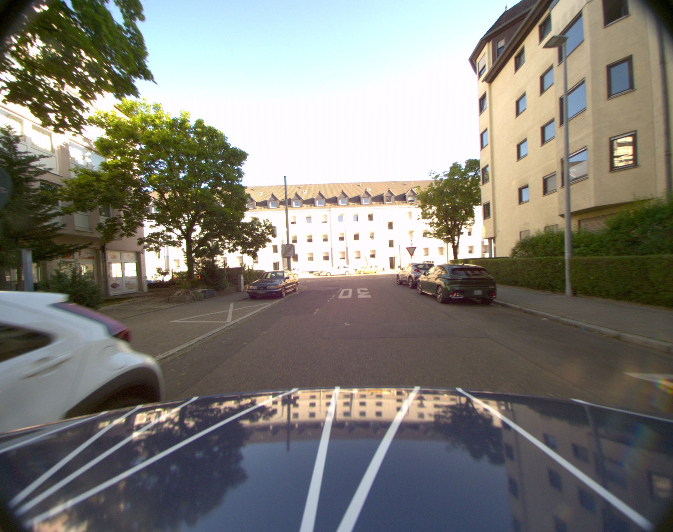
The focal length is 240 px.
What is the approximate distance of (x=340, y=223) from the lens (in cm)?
3929

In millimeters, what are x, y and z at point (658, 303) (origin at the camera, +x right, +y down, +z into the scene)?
(7765, 836, 5727)

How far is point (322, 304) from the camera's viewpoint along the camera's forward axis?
33.0 feet

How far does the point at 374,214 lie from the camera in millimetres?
39385

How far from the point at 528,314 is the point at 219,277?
13510 mm

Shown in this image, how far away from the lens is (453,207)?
20.1 meters

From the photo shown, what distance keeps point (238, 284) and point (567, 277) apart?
18.8 m

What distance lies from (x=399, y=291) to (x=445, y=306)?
525 cm

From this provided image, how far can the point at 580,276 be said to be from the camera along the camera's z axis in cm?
757

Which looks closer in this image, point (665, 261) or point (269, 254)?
point (665, 261)

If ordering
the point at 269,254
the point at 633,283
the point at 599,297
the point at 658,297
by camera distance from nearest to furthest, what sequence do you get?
1. the point at 658,297
2. the point at 633,283
3. the point at 599,297
4. the point at 269,254

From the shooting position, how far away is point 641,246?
271 inches

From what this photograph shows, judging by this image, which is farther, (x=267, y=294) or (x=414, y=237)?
(x=414, y=237)

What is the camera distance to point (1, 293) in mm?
10634

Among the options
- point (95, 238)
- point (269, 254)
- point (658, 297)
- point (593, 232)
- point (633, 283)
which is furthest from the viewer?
point (269, 254)

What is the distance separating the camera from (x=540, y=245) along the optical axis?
35.5 ft

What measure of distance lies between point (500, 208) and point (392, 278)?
33.6 ft

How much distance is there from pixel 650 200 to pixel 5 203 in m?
23.7

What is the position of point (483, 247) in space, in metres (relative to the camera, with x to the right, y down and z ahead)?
(24.55, -3.54, 39.84)

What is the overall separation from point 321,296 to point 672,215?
1192 centimetres

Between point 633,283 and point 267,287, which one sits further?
point 267,287

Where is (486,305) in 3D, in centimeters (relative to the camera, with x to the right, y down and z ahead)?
(527, 129, 839)

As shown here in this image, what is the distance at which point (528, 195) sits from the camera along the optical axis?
1475cm
